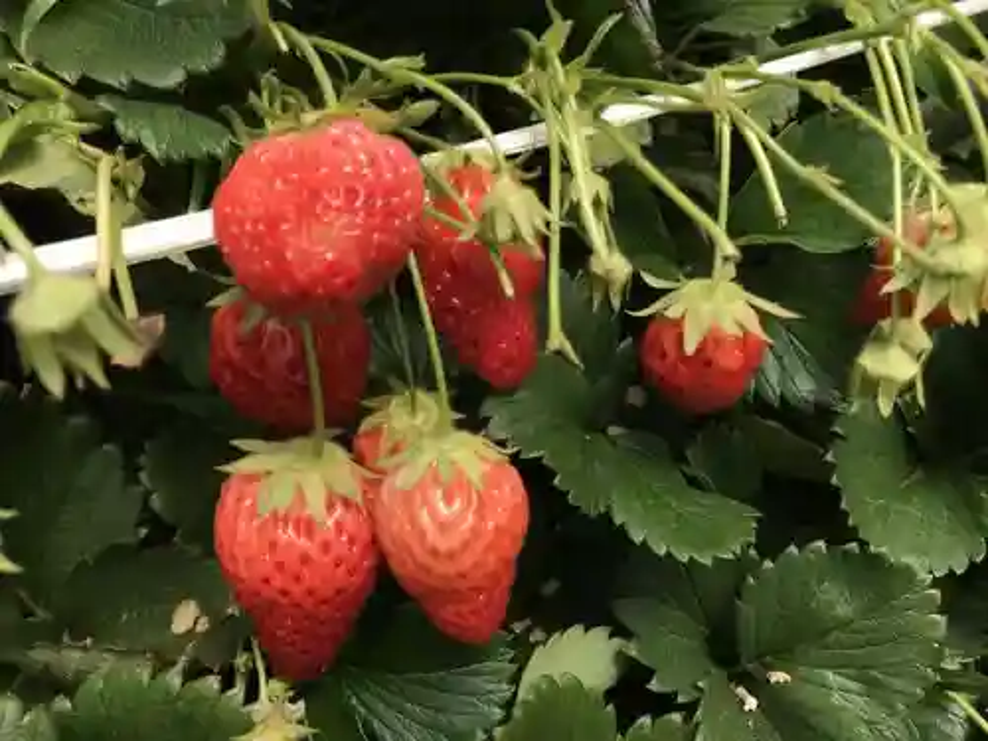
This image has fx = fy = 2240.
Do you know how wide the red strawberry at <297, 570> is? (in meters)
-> 0.031 meters
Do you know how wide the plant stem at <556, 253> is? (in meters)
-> 0.002 meters
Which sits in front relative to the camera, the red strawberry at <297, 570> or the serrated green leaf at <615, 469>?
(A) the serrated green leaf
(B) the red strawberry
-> B
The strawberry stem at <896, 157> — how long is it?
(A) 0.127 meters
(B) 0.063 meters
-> B
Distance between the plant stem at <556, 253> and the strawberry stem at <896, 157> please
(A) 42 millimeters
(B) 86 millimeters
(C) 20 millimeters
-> B
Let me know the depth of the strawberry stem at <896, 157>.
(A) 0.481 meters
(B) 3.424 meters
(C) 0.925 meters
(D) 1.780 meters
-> A
